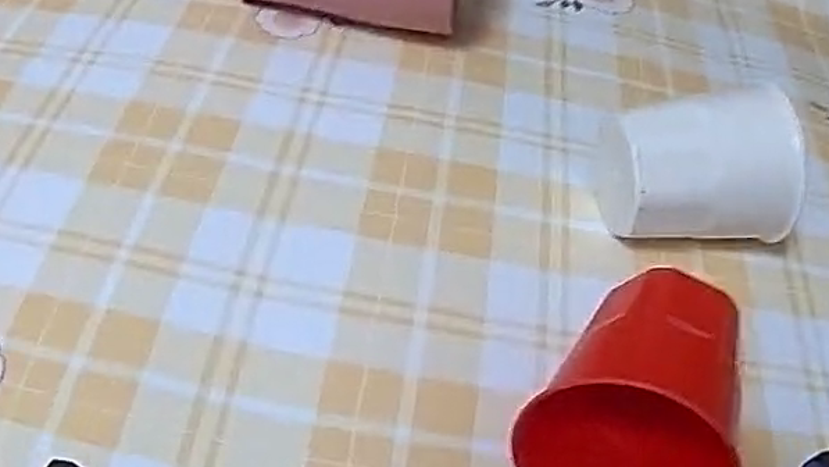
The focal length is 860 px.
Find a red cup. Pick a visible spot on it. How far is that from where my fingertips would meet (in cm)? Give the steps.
Where the fingertips would meet: pixel (440, 439), depth ≈ 13.1 cm
Red cup: pixel (628, 451), depth ≈ 24.8 cm
Forward = object depth - fingertip depth = 24.8 - 13.1 = 11.7 cm
Right of the fingertips ≈ 5.7 cm
Down from the fingertips ≈ 3.6 cm
Straight-line distance = √(forward² + right² + down²) = √(11.7² + 5.7² + 3.6²) = 13.5 cm
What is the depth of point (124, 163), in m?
0.31
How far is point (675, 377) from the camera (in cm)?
21.0
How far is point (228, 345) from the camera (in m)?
0.26
